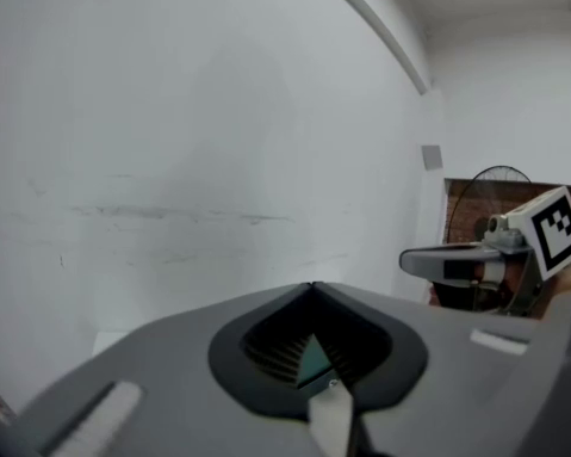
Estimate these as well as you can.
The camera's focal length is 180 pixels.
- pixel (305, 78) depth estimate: 0.433 meters
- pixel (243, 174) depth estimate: 0.418 meters
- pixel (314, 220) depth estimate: 0.572 meters
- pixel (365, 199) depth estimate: 0.713 meters
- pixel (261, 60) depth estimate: 0.352 meters
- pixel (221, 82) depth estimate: 0.326 meters
